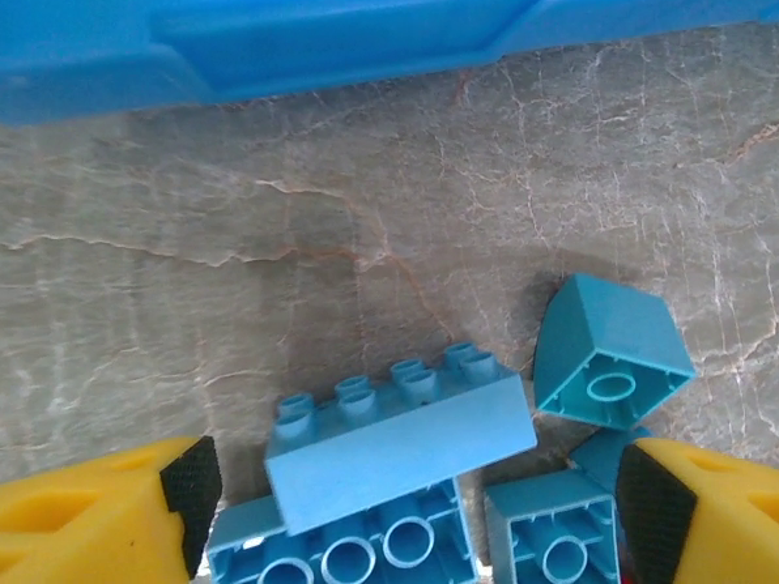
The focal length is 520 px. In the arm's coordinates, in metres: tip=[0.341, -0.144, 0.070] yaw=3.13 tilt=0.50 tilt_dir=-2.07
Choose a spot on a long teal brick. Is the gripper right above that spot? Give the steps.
Long teal brick: at (399, 434)
Spot straight below the gripper: (389, 417)
Offset right in the image: about 0.002 m
Offset up in the image: about -0.005 m
Image right, in the arm's axes = (cos(yaw), sin(yaw)) = (cos(3.13), sin(3.13)) = (-1.000, 0.012)
Image up, in the arm's axes = (-sin(yaw), cos(yaw)) = (-0.012, -1.000)
Move = offset right * image right + offset up * image up = 0.002 * (-1.000, 0.012) + (-0.005) * (-0.012, -1.000) = (-0.002, 0.005) m
New position = tip + move = (0.341, -0.144) + (-0.002, 0.005) = (0.339, -0.139) m
Length of the move = sqrt((-0.002)^2 + 0.005^2) = 0.005 m
Lined up (within 0.02 m)? 0.005 < 0.02, so yes
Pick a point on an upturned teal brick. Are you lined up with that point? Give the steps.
Upturned teal brick: at (347, 551)
Spot straight below the gripper: (389, 417)
Offset right in the image: about -0.010 m
Offset up in the image: about -0.039 m
Image right, in the arm's axes = (cos(yaw), sin(yaw)) = (cos(3.13), sin(3.13)) = (-1.000, 0.012)
Image up, in the arm's axes = (-sin(yaw), cos(yaw)) = (-0.012, -1.000)
Move = offset right * image right + offset up * image up = -0.010 * (-1.000, 0.012) + (-0.039) * (-0.012, -1.000) = (0.010, 0.039) m
New position = tip + move = (0.341, -0.144) + (0.010, 0.039) = (0.351, -0.105) m
Length of the move = sqrt(0.010^2 + 0.039^2) = 0.040 m
Lined up (within 0.02 m)? 0.040 >= 0.02, so no
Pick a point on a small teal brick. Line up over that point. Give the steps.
Small teal brick: at (613, 350)
Spot straight below the gripper: (389, 417)
Offset right in the image: about 0.058 m
Offset up in the image: about 0.013 m
Image right, in the arm's axes = (cos(yaw), sin(yaw)) = (cos(3.13), sin(3.13)) = (-1.000, 0.012)
Image up, in the arm's axes = (-sin(yaw), cos(yaw)) = (-0.012, -1.000)
Move = offset right * image right + offset up * image up = 0.058 * (-1.000, 0.012) + 0.013 * (-0.012, -1.000) = (-0.058, -0.012) m
New position = tip + move = (0.341, -0.144) + (-0.058, -0.012) = (0.283, -0.156) m
Length of the move = sqrt((-0.058)^2 + (-0.012)^2) = 0.059 m
Lined up to begin with (within 0.02 m)? 0.059 >= 0.02, so no
